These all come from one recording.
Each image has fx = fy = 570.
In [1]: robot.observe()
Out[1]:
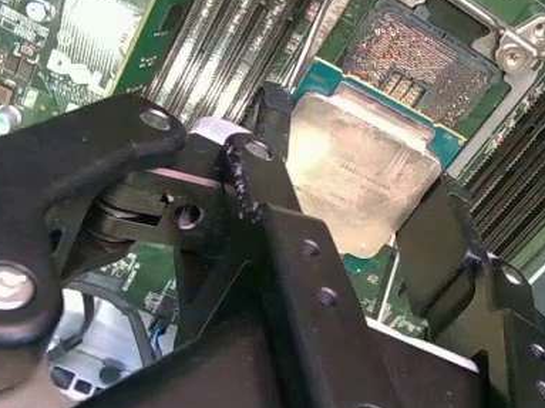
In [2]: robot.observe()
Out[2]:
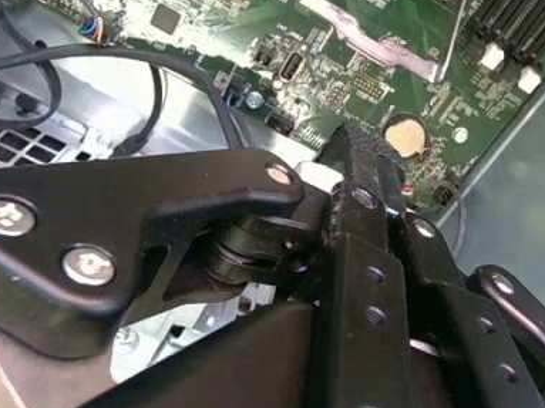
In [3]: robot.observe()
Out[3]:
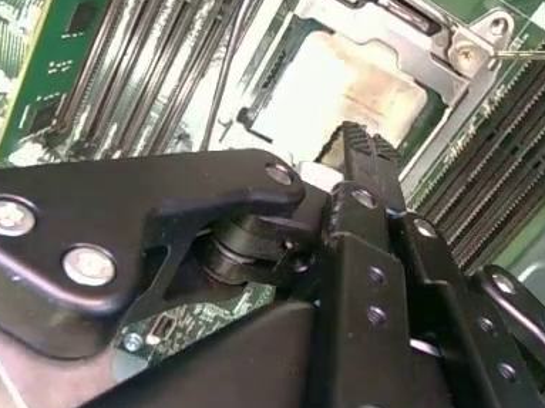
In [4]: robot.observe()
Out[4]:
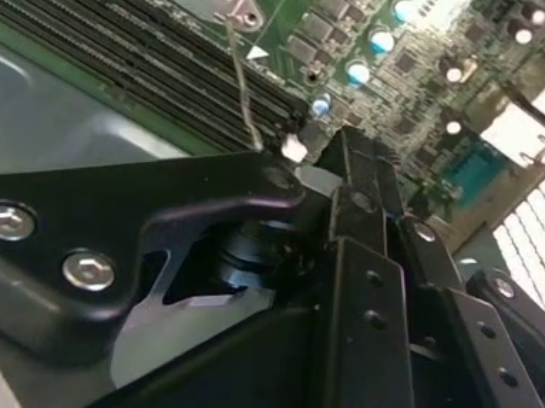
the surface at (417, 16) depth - 8.1 inches
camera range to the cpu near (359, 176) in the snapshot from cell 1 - 5.7 inches
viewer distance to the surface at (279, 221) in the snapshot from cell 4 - 4.3 inches
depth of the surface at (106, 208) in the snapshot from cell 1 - 3.9 inches
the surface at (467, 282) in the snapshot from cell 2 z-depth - 4.7 inches
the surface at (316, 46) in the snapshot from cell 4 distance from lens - 8.4 inches
